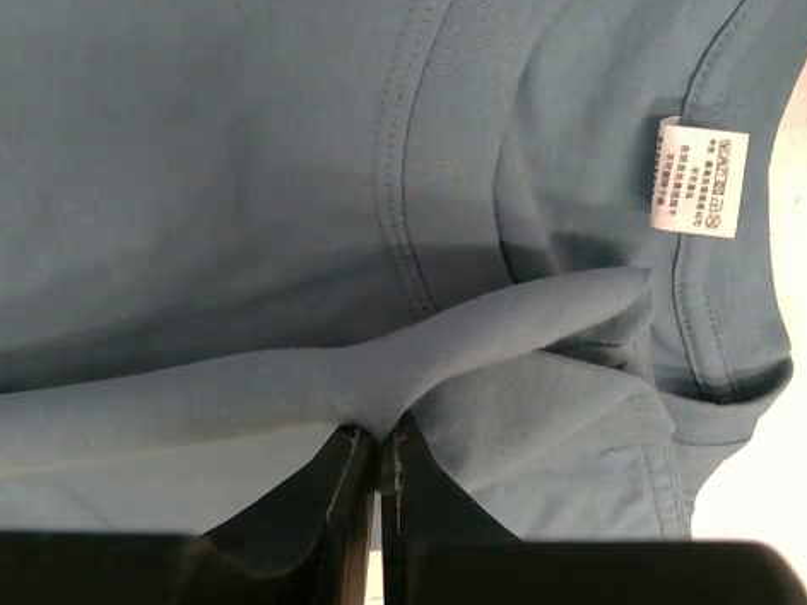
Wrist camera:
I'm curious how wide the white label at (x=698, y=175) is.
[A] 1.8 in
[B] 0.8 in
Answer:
[B]
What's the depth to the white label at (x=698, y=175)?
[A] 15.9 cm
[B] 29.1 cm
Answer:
[A]
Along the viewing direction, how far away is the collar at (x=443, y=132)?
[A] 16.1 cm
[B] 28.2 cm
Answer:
[A]
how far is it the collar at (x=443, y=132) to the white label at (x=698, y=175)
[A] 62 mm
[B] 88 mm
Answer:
[A]
